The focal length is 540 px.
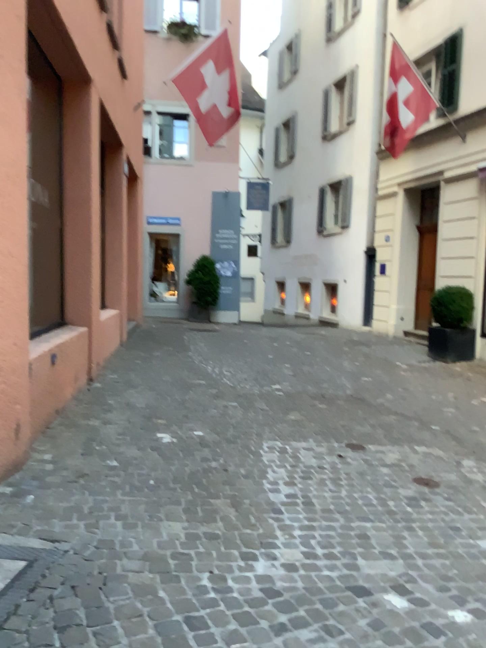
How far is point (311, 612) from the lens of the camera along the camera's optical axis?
2.17 meters

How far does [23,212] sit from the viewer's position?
127 inches

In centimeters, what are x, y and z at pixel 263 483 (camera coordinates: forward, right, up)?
(357, 14, -111)

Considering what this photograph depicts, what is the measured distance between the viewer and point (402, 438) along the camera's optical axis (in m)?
4.97

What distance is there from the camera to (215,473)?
366 centimetres

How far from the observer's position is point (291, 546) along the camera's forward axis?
107 inches

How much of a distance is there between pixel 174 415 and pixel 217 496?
1784mm

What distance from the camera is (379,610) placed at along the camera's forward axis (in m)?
2.25

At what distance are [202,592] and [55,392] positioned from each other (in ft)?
8.82

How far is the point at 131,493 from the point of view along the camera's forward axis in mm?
3174

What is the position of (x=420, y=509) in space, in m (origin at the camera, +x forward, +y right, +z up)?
(3.43, 1.14, -1.23)

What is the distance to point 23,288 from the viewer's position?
3240 millimetres

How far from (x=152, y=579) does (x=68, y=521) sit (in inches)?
27.1

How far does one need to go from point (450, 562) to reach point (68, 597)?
188 centimetres

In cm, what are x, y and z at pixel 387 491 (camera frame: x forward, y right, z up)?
(367, 100, -119)

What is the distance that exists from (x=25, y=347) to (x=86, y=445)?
1.00 m

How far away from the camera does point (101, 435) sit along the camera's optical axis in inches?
166
